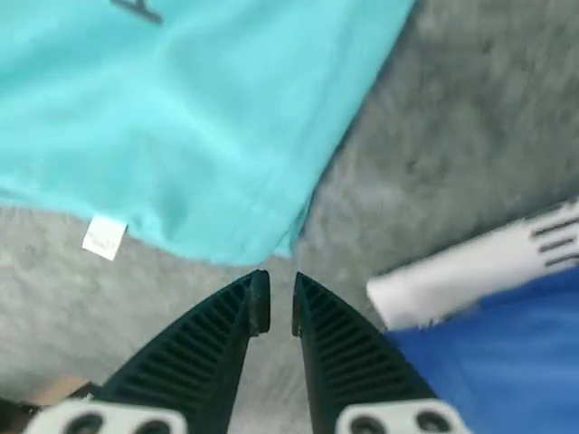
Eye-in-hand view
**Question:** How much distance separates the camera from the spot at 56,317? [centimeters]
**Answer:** 21.9 cm

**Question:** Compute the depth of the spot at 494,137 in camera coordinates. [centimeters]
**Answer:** 14.1 cm

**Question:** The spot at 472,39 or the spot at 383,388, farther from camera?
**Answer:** The spot at 472,39

